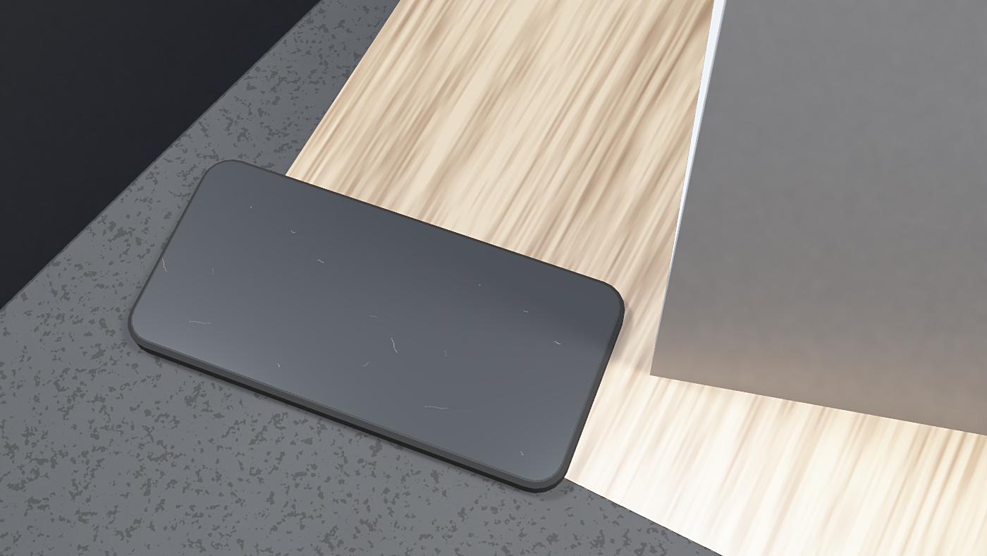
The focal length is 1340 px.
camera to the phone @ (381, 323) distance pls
approx. 42.0 centimeters
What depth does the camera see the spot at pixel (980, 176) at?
approx. 27.7 centimeters
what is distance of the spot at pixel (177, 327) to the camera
approx. 42.2 centimeters
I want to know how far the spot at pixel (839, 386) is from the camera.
approx. 39.5 centimeters
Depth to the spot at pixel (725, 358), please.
approx. 39.4 centimeters
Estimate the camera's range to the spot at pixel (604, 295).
approx. 42.1 centimeters
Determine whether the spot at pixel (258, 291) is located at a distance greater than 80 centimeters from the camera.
no
